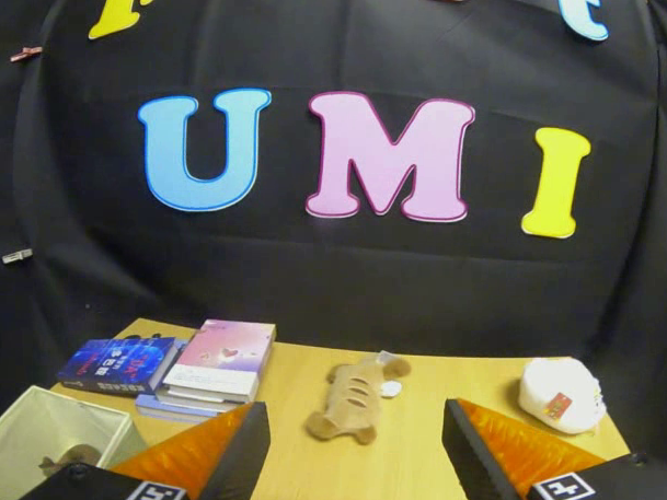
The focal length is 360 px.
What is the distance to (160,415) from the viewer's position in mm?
545

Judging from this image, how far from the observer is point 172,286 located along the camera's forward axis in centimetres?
94.7

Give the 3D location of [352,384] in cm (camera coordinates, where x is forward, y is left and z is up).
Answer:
(59.8, -3.0, -27.4)

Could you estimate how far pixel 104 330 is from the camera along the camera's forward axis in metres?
1.053

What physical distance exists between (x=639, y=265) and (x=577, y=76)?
22.70 inches

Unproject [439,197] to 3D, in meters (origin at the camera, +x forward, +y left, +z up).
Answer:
(0.752, -0.230, 0.133)

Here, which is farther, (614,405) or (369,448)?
(614,405)

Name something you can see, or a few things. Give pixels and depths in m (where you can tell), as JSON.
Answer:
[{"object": "tan plush shoe", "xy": [354, 396], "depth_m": 0.565}, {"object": "dark blue book", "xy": [121, 364], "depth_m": 0.624}, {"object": "storage box", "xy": [44, 443]}]

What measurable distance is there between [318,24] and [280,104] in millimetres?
239

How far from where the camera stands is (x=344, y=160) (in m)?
0.755

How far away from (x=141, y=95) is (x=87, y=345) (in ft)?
2.418

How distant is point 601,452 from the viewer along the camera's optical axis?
0.388 m

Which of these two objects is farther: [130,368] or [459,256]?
[459,256]

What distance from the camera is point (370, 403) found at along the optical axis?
0.560m

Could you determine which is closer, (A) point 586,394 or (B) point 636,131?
(A) point 586,394

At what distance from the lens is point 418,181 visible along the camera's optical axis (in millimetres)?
747

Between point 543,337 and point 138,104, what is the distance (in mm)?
1289

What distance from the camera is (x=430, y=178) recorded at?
74.2cm
